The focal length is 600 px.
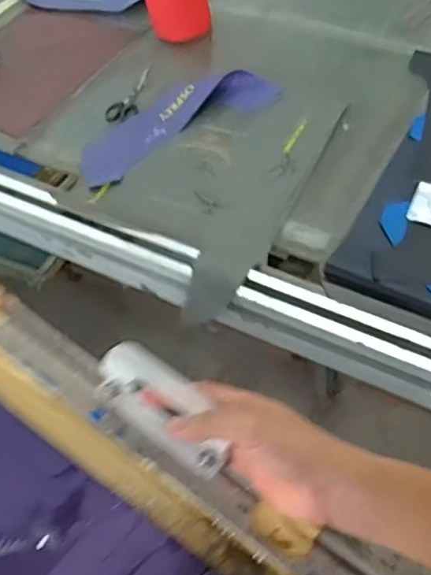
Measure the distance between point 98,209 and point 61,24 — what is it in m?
0.636

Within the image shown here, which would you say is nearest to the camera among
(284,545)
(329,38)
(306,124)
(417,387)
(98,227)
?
(284,545)

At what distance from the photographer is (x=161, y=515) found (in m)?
0.470

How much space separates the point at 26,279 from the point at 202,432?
154.1 centimetres

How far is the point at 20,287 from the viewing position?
1.860 metres

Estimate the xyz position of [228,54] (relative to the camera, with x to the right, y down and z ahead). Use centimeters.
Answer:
(3.0, -50.8, 131.2)

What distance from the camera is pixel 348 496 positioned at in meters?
0.389

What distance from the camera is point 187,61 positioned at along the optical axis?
130.3 cm

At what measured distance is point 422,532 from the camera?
1.288 feet

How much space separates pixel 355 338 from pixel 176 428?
0.453 metres

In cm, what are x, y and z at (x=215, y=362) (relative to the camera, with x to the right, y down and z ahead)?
(0.4, 22.0, 175.9)

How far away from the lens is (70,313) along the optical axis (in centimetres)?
186.4

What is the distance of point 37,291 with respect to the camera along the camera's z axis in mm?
1849

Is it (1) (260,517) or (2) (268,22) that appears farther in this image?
(2) (268,22)

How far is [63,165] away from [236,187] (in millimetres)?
328

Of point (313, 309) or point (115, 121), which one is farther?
point (115, 121)

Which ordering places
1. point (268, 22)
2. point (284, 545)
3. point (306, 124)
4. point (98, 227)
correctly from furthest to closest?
point (268, 22), point (306, 124), point (98, 227), point (284, 545)

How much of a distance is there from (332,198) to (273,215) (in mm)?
109

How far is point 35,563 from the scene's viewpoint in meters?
0.469

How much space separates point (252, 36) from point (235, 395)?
1.121m

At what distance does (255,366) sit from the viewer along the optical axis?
1675 millimetres

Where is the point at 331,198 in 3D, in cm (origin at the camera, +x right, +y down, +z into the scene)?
(20.2, -15.4, 102.0)

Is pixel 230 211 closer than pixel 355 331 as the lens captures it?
No
